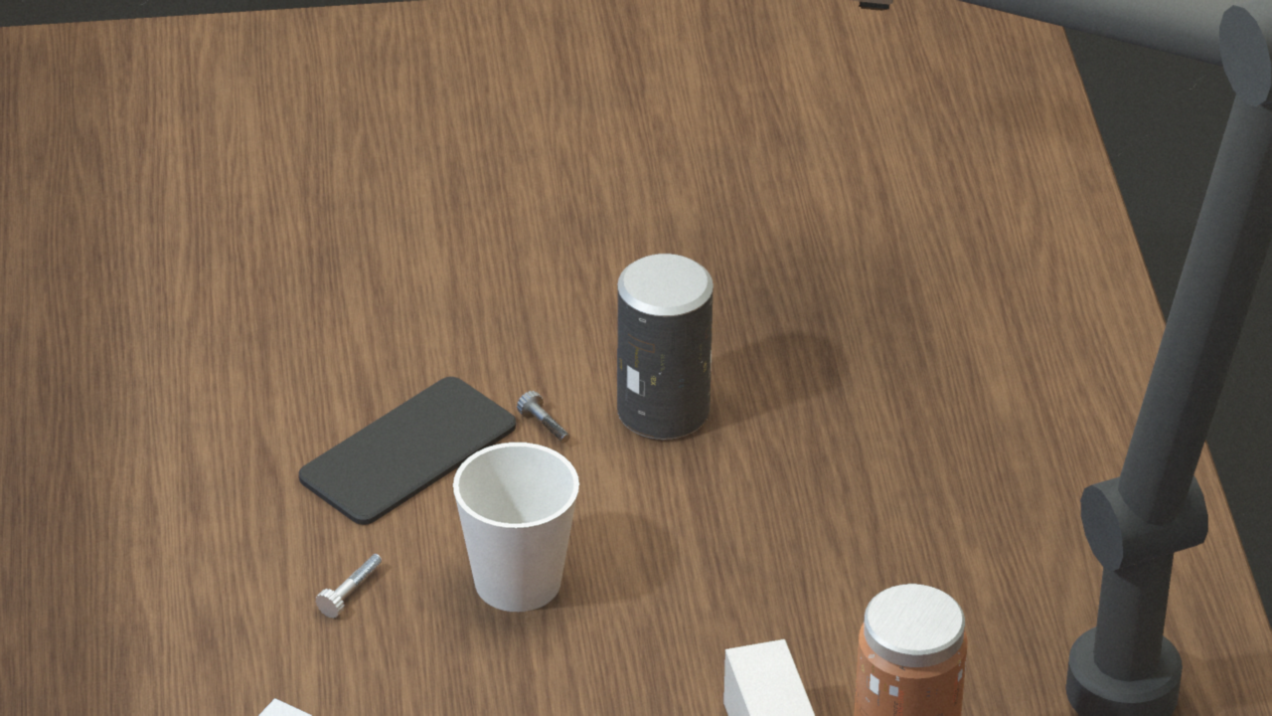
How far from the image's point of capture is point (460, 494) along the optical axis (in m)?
2.584

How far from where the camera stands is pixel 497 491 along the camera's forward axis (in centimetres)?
262.4

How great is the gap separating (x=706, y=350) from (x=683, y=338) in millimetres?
32

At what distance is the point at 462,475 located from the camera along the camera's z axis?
2589 millimetres

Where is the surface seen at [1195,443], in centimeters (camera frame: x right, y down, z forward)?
(34.1, 5.2, 236.5)

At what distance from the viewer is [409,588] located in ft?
8.632

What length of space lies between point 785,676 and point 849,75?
72.3 cm

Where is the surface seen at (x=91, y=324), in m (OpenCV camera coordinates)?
(-0.397, -0.024, 2.838)

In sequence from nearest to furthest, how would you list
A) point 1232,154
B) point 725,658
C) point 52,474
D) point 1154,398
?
1. point 1232,154
2. point 1154,398
3. point 725,658
4. point 52,474

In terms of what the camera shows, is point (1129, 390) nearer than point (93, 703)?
No

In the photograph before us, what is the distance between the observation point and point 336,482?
269.8 cm

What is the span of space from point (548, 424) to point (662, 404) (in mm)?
84

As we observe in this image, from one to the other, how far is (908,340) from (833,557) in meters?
0.238

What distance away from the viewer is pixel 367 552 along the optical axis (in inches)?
104.62

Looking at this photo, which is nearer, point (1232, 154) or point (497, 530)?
point (1232, 154)

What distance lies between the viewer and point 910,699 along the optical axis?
241.4 centimetres

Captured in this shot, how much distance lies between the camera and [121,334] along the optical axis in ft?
9.285
